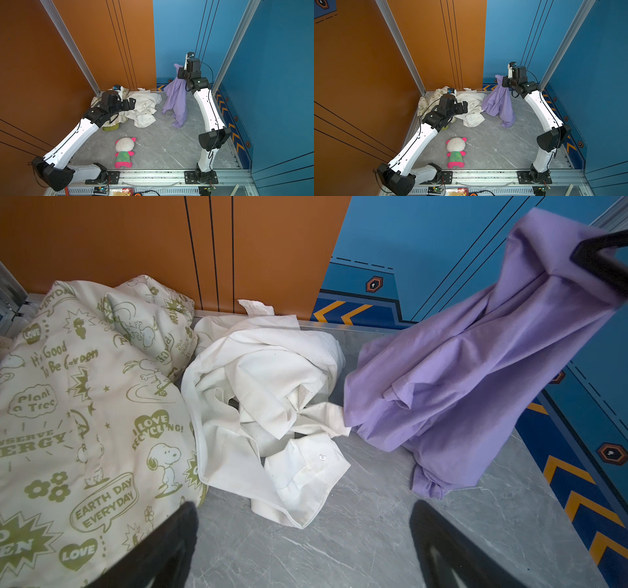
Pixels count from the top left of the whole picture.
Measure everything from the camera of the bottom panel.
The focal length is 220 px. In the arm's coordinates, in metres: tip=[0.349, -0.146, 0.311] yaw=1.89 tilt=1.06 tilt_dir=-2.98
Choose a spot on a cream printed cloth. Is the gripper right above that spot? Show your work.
Cream printed cloth: at (85, 416)
Spot straight below the gripper: (252, 533)
Offset right in the picture ≈ -0.211 m
Offset up in the picture ≈ 0.105 m
Picture right, in the arm's axes = (cos(yaw), sin(yaw)) = (cos(1.89), sin(1.89)) = (-0.314, 0.949)
Picture up, in the arm's axes = (-sin(yaw), cos(yaw)) = (-0.949, -0.314)
Move = offset right × picture right + offset up × picture up = -0.211 × (-0.314, 0.949) + 0.105 × (-0.949, -0.314) = (-0.033, -0.233) m
Target = tip + move = (0.349, -0.146) + (-0.033, -0.233) = (0.316, -0.379) m
Distance to move = √((-0.033)² + (-0.233)²) = 0.235 m
Lined up (within 0.02 m)? 0.235 ≥ 0.02, so no
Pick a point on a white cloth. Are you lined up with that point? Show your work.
White cloth: at (271, 400)
Spot straight below the gripper: (252, 533)
Offset right in the picture ≈ 0.003 m
Offset up in the picture ≈ 0.173 m
Picture right, in the arm's axes = (cos(yaw), sin(yaw)) = (cos(1.89), sin(1.89)) = (-0.314, 0.949)
Picture up, in the arm's axes = (-sin(yaw), cos(yaw)) = (-0.949, -0.314)
Move = offset right × picture right + offset up × picture up = 0.003 × (-0.314, 0.949) + 0.173 × (-0.949, -0.314) = (-0.165, -0.051) m
Target = tip + move = (0.349, -0.146) + (-0.165, -0.051) = (0.184, -0.197) m
Distance to move = √((-0.165)² + (-0.051)²) = 0.173 m
Lined up (within 0.02 m)? 0.173 ≥ 0.02, so no
